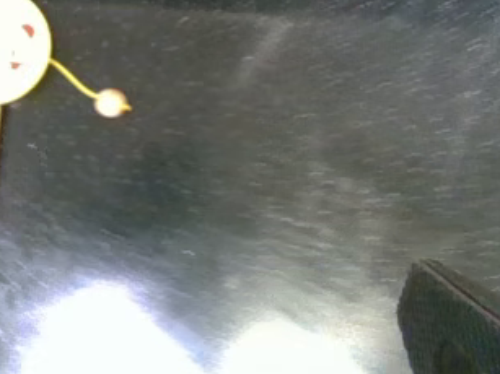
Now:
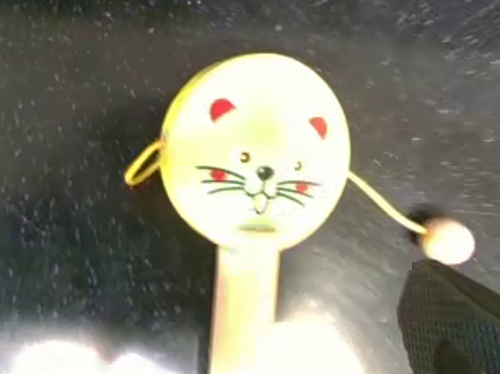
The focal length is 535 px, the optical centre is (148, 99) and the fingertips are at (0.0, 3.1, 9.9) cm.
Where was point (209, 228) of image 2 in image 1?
out of view
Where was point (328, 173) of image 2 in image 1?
[33, 58]
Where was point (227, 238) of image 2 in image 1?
out of view
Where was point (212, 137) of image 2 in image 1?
out of view
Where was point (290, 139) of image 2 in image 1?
[7, 36]
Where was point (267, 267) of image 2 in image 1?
out of view
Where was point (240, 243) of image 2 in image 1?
out of view
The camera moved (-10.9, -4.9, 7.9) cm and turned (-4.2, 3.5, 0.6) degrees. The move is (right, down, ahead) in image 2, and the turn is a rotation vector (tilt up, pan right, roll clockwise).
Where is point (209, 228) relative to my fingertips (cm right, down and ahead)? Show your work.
Same point in image 1: out of view, so can't triangulate
Depth: about 12.1 cm
Right of the camera = (x - centre x) * depth / focal length = (209 - 148) * 12.1 / 535 = 1.4 cm
Down from the camera = (y - centre y) * depth / focal length = (228 - 99) * 12.1 / 535 = 2.9 cm
Offset = (right, down, depth) - fingertips = (1.4, 2.9, 12.1) - (0.0, 3.1, 9.9) = (1.4, -0.2, 2.2) cm
Between the fingers? no
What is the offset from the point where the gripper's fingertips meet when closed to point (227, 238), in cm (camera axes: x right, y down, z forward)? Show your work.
Same point in image 1: out of view, so can't triangulate
Depth: about 12.2 cm
Right of the camera = (x - centre x) * depth / focal length = (227 - 148) * 12.2 / 535 = 1.8 cm
Down from the camera = (y - centre y) * depth / focal length = (238 - 99) * 12.2 / 535 = 3.2 cm
Offset = (right, down, depth) - fingertips = (1.8, 3.2, 12.2) - (0.0, 3.1, 9.9) = (1.8, 0.1, 2.3) cm
Between the fingers? no
